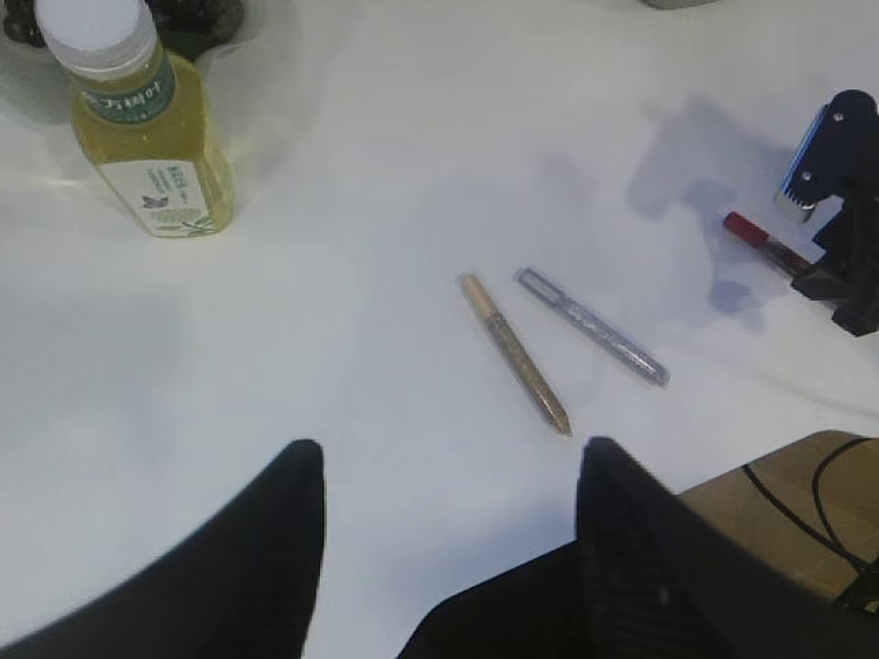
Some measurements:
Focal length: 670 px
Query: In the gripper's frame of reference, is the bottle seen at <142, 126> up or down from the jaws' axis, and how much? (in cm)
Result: up by 3.8 cm
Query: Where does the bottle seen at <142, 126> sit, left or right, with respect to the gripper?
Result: left
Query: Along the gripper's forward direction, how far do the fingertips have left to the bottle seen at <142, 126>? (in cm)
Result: 21.6 cm
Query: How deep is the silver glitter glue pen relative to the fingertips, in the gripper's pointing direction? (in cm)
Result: 33.8 cm
